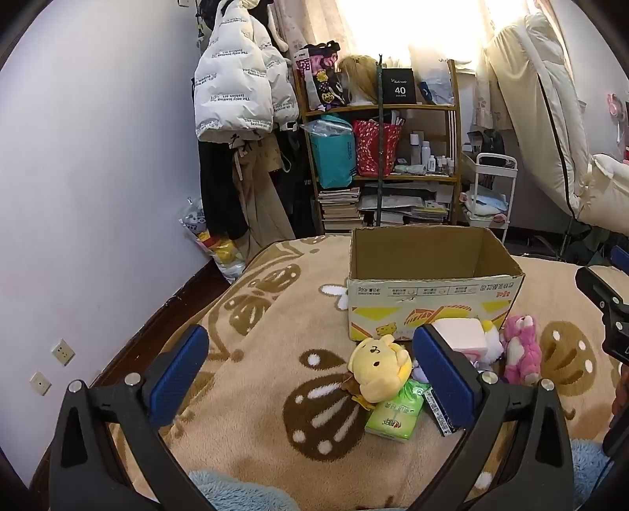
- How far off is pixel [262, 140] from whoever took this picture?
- Around 102.7 cm.
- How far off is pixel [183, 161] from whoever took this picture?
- Around 104.2 cm.
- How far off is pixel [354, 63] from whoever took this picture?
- Around 79.7 cm.
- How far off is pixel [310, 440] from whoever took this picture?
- Around 22.3 cm.
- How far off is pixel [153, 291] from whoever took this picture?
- Around 99.9 cm.
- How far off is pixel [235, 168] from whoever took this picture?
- Around 97.9 cm.
